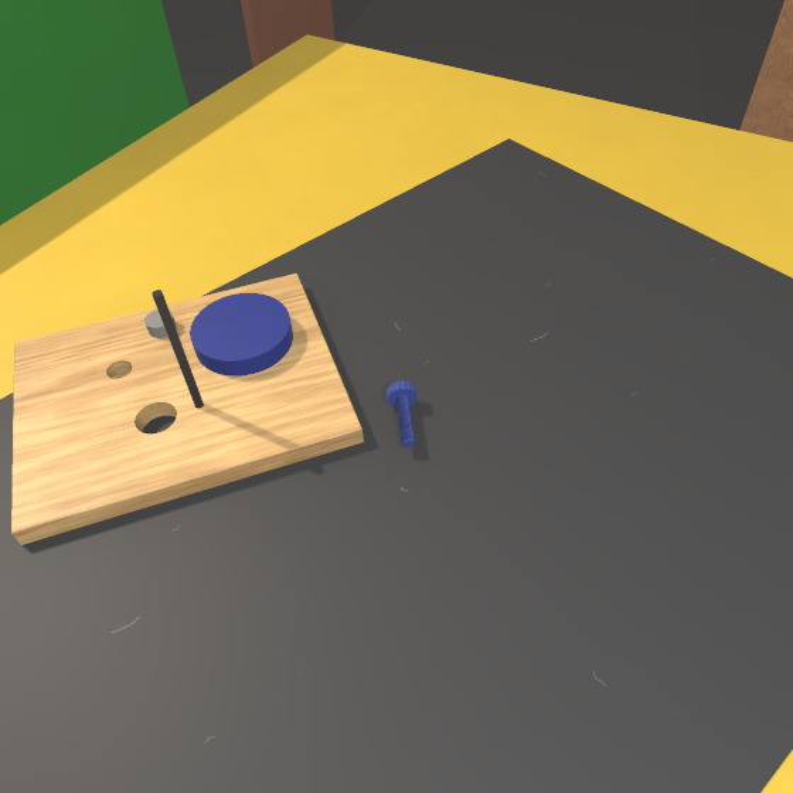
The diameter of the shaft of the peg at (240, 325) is 5.0 centimeters.
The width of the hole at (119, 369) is 1.3 centimeters.
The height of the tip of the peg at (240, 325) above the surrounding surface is 1.1 centimeters.
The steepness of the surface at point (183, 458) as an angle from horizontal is 0°.
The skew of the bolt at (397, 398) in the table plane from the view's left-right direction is 84°.
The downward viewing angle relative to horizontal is 48°.
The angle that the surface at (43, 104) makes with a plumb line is 0°.
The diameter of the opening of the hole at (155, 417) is 1.9 centimeters.
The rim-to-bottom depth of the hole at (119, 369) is 0.7 centimeters.
